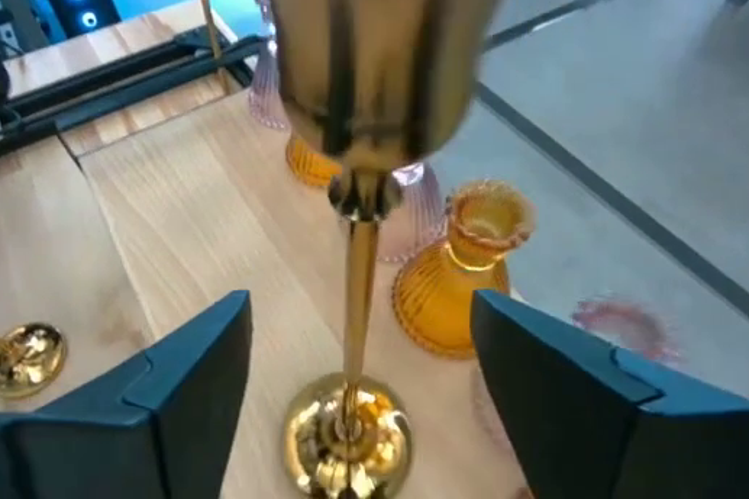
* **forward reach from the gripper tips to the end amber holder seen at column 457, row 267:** 12 cm
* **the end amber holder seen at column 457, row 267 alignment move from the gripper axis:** right: 5 cm, down: 4 cm
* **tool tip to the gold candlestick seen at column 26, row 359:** 41 cm
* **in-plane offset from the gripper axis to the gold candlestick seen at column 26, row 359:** left: 27 cm, down: 18 cm
